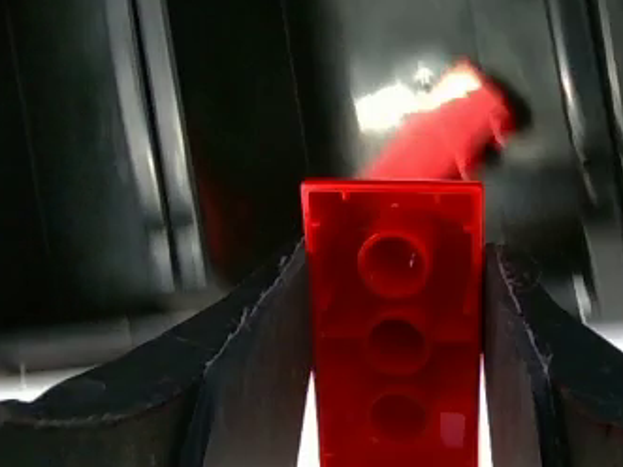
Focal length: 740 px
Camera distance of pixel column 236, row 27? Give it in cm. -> approximately 23.6 cm
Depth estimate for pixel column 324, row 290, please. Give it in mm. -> approximately 136 mm
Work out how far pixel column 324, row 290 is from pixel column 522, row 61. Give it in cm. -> approximately 14.3 cm
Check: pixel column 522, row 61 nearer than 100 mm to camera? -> no
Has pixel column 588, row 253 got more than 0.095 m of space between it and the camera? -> yes
